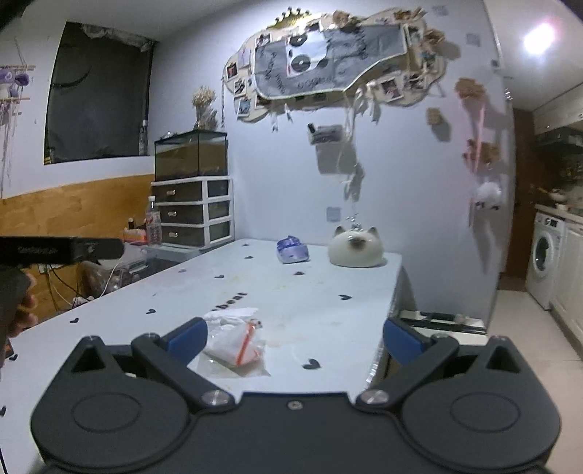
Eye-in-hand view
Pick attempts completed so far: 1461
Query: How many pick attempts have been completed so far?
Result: So far, 1461 pick attempts have been completed.
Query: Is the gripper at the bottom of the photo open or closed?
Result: It is open.
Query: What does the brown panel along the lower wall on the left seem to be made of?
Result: Wood
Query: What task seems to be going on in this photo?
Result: The robot seems to be about to pick up the crumpled white item on the table.
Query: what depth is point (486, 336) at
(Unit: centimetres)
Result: Approx. 73.2 centimetres.
